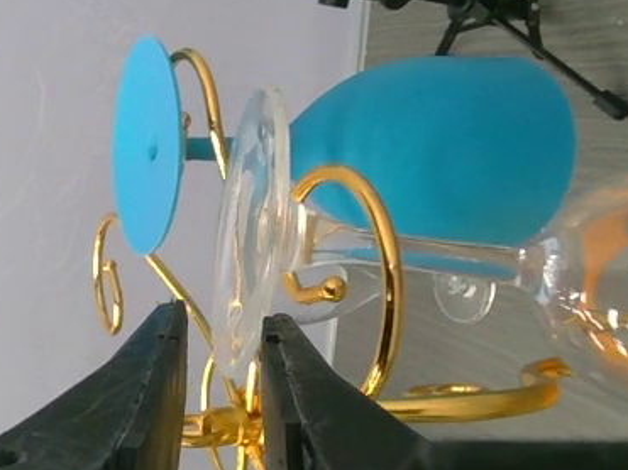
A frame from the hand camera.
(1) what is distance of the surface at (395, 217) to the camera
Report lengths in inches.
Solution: approximately 10.8 inches
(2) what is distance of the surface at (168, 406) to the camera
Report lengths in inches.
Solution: approximately 4.4 inches
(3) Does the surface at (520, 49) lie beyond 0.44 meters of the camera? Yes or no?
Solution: yes
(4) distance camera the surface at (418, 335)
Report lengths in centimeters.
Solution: approximately 66.2 centimeters
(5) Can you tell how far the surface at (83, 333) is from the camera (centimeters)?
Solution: approximately 70.8 centimeters
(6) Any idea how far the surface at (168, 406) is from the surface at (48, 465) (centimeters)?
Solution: approximately 4.5 centimeters
